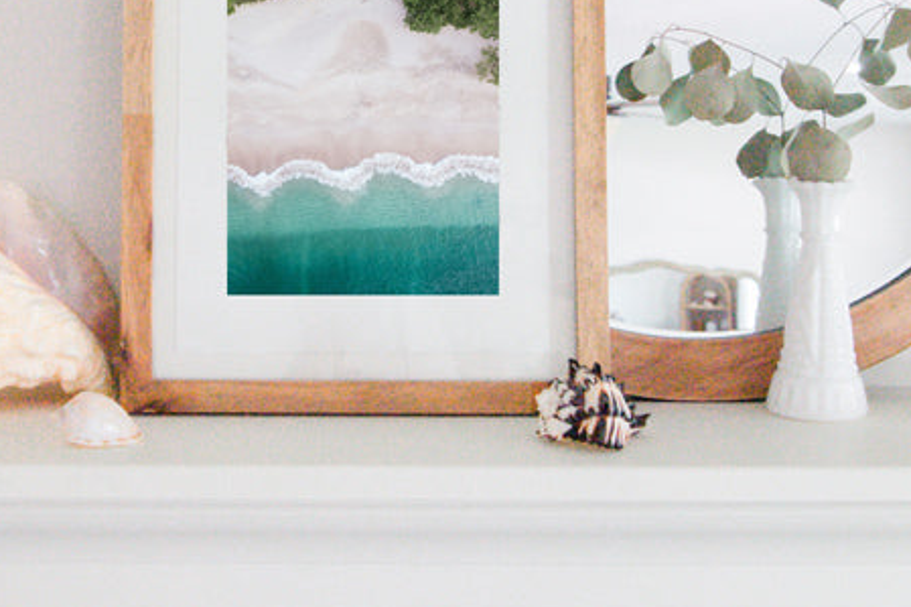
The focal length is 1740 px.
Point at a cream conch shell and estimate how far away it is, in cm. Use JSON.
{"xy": [17, 301], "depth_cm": 110.9}
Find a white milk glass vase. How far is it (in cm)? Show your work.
Pixel: (818, 319)
Endpoints: (816, 421), (820, 181)
Size in pixels = sqrt((820 - 816)^2 + (421 - 181)^2) = 240 px
Actual size ≈ 15.6 cm
Distance = focal length * actual size / size in pixels = 1740 * 15.6 / 240 = 113.1 cm
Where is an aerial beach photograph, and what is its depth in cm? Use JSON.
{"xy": [364, 114], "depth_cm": 116.1}
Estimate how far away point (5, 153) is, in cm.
122.7
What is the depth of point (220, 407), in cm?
113.8
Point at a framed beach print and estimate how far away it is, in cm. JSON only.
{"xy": [362, 112], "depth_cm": 116.2}
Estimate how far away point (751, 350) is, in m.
1.20
